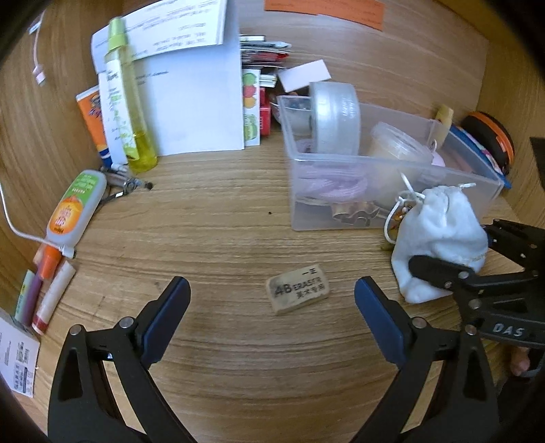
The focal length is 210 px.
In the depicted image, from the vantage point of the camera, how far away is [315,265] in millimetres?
140

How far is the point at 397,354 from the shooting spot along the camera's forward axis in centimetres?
5.6

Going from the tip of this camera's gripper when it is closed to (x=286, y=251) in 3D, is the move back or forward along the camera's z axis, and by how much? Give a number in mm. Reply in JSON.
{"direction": "forward", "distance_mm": 30}

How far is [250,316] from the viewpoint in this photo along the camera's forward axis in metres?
0.125

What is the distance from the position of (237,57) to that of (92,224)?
25.0 cm

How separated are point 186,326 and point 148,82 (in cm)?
27.9

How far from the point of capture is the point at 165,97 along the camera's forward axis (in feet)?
0.689

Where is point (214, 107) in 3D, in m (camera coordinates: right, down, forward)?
(-0.073, -0.141, 0.228)

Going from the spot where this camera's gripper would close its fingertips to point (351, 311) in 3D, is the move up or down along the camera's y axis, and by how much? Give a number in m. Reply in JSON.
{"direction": "down", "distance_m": 0.027}

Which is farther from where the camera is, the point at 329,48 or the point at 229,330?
the point at 329,48

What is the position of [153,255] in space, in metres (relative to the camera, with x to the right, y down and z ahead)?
(-0.099, 0.030, 0.153)

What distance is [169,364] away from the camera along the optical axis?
9.6 centimetres

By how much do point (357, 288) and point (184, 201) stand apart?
0.574 ft

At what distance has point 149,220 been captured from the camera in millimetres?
180

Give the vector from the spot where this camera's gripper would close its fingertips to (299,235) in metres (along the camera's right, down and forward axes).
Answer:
(0.023, -0.022, 0.042)

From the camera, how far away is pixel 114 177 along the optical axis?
21.2 cm

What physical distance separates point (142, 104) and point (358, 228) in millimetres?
301

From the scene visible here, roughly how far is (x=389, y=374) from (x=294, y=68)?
0.350 m

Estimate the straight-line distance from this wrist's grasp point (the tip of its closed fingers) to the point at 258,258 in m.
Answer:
0.028

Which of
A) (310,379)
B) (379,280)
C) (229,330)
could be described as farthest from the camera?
(379,280)

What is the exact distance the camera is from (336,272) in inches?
5.83

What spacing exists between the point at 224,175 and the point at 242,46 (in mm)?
181

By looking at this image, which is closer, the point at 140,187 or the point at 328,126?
the point at 328,126

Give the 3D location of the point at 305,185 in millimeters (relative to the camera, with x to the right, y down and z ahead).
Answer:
(22, -23, 138)

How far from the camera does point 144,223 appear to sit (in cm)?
17.7

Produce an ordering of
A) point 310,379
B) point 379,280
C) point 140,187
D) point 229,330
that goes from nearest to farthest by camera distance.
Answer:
point 310,379, point 229,330, point 379,280, point 140,187

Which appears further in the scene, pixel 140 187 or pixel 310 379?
pixel 140 187
